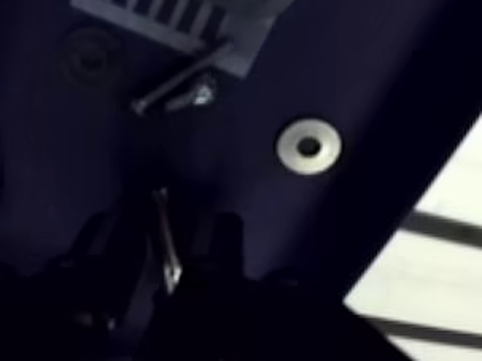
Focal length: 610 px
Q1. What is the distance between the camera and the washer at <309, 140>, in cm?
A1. 17.0 cm.

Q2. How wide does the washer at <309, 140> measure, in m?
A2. 0.018 m.

